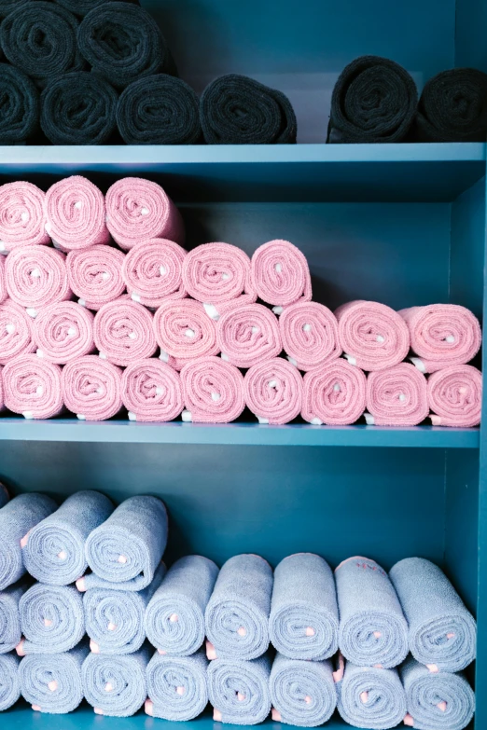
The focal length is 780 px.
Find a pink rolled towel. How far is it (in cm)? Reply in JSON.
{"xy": [442, 336], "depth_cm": 115.6}
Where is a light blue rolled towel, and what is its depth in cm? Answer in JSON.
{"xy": [435, 615], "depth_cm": 114.4}
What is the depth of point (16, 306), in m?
1.214
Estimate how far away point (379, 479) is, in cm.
141.5
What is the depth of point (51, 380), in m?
1.208
